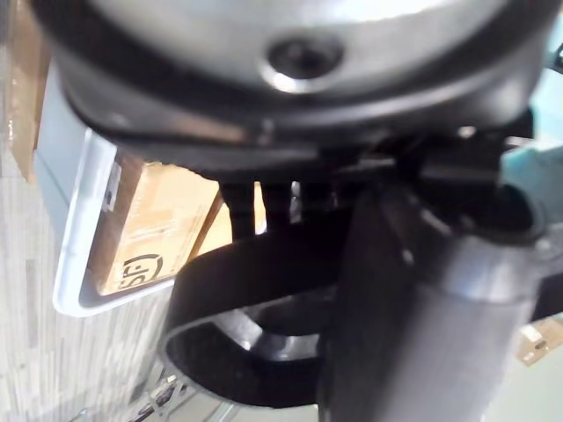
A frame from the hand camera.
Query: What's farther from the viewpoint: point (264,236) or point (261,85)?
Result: point (264,236)
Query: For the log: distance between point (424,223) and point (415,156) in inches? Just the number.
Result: 0.6
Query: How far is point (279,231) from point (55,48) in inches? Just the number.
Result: 2.7
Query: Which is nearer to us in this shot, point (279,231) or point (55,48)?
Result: point (55,48)
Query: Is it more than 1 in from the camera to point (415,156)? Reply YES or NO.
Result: YES
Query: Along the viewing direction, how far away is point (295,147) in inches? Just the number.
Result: 2.1
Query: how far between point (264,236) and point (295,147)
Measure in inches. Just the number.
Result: 1.8
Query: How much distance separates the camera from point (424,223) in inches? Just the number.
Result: 1.7
